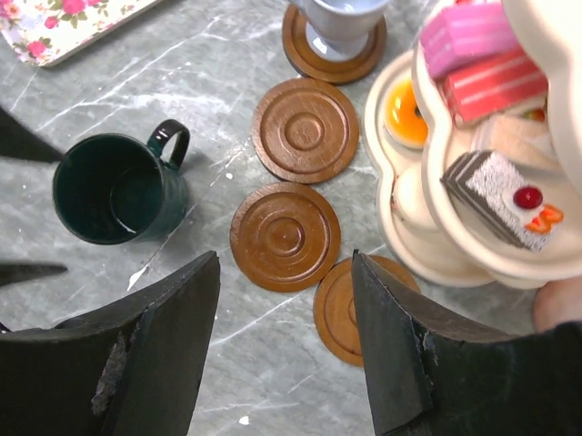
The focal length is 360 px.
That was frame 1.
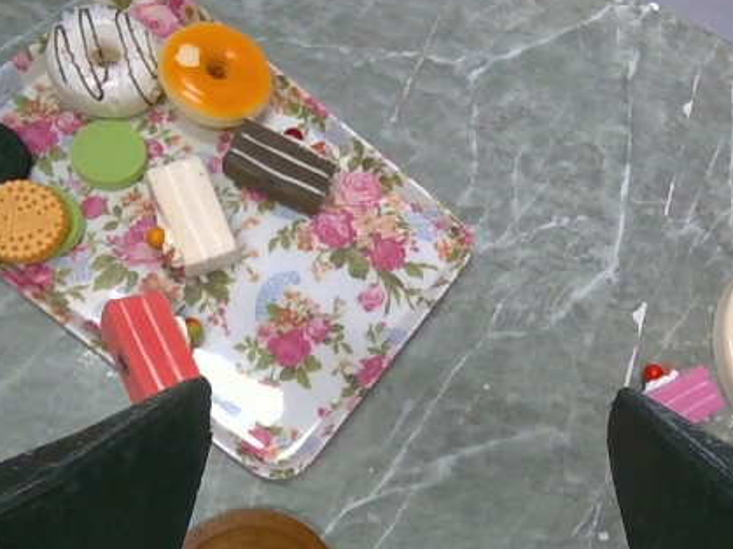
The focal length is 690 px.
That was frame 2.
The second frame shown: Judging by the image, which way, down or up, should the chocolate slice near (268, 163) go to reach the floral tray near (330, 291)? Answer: down
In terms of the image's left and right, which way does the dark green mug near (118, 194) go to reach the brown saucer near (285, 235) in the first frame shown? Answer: right
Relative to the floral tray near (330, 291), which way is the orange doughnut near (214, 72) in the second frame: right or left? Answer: left
